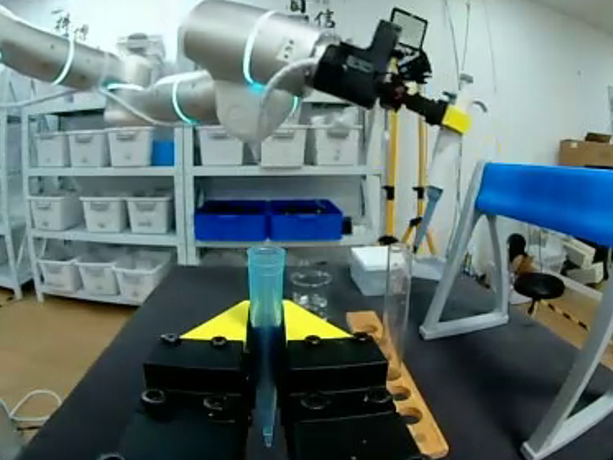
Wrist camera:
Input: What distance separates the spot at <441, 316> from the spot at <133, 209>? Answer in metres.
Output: Roughly 1.884 metres.
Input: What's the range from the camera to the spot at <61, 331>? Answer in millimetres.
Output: Roughly 1656 millimetres.
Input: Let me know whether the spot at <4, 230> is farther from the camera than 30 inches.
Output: Yes.
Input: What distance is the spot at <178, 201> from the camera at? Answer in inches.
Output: Roughly 75.1 inches.
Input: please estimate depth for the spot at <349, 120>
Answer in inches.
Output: Roughly 70.3 inches.
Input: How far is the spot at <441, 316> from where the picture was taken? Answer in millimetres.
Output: Roughly 570 millimetres.
